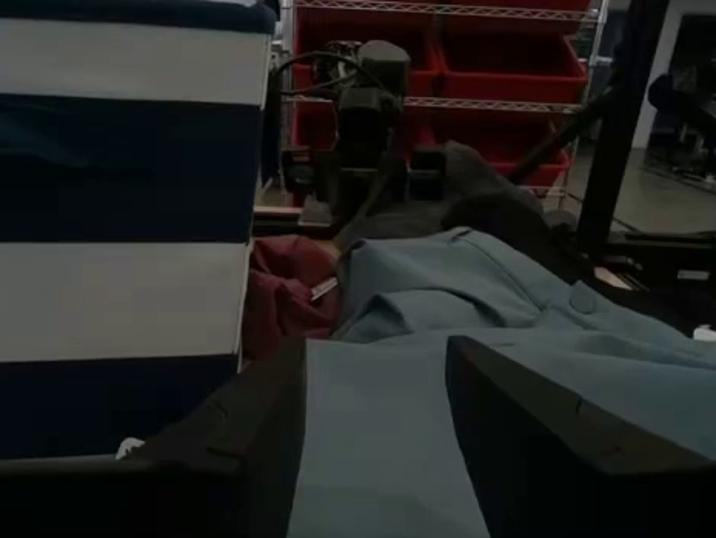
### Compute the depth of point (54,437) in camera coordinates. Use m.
0.282 meters

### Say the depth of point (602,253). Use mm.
781 millimeters

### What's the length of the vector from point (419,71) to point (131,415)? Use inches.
74.0 inches

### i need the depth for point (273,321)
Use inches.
17.3 inches

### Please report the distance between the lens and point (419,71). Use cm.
192.8 centimeters

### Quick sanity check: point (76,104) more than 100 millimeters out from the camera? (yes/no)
yes

